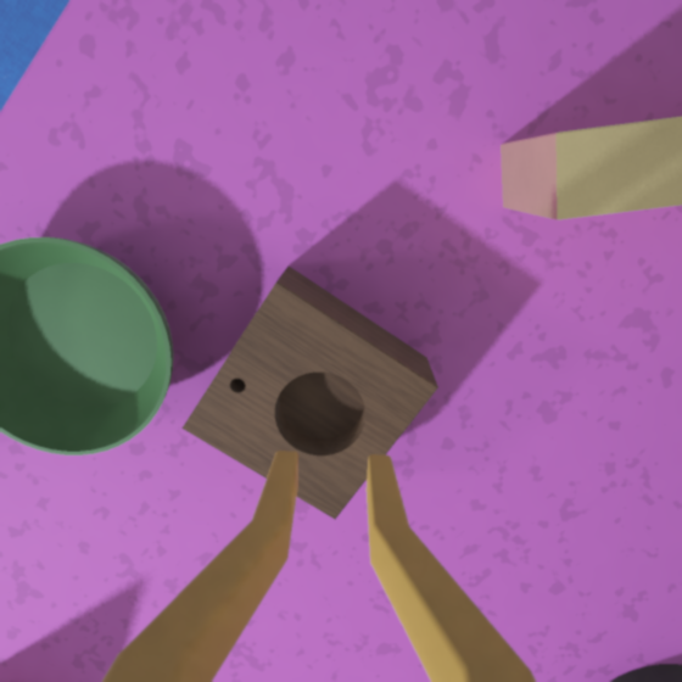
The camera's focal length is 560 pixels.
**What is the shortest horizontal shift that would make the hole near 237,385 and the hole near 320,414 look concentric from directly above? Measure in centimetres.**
3.5

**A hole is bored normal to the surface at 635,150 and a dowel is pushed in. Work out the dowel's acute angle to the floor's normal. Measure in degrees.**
0

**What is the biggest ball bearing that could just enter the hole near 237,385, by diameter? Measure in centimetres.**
0.6

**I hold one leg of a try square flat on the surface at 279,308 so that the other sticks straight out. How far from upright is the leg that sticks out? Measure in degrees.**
0

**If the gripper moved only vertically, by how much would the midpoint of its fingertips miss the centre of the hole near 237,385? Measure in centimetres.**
4.3

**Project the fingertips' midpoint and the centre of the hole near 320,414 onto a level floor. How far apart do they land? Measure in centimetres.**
2.3

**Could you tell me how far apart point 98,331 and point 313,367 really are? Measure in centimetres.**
10.5

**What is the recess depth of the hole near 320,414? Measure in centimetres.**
1.6

